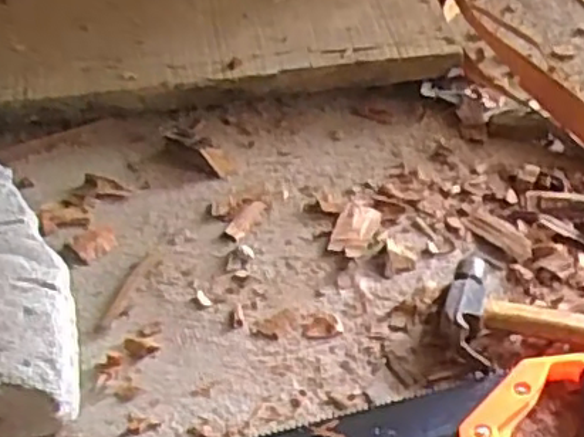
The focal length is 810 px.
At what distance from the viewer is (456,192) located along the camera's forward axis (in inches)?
26.56

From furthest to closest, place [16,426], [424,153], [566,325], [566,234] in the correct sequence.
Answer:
[424,153] → [566,234] → [566,325] → [16,426]

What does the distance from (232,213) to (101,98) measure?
6.15 inches

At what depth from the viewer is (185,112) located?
72.8 cm

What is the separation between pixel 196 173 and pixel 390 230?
0.170 metres

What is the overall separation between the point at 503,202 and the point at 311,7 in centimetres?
26.6

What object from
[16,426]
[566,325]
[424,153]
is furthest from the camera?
[424,153]

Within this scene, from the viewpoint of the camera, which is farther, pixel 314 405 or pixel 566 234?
pixel 566 234

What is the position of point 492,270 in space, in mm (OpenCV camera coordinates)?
(155, 40, 612)

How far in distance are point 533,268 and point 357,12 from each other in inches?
12.11

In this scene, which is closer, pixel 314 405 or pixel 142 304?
pixel 314 405

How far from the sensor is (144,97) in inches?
28.00

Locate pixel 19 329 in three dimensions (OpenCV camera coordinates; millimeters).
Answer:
(-162, 67, 499)

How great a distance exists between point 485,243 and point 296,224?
0.153m

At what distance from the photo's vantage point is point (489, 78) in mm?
777

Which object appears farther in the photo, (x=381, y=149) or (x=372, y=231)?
(x=381, y=149)

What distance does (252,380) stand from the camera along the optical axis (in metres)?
0.542

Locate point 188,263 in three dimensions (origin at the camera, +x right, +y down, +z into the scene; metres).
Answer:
(-0.078, 0.034, 0.621)

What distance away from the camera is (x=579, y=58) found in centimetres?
82.4

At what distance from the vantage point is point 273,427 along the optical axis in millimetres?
517

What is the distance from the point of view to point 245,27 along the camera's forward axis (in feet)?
2.489

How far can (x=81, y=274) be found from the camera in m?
0.612

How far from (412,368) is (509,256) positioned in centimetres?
13.7
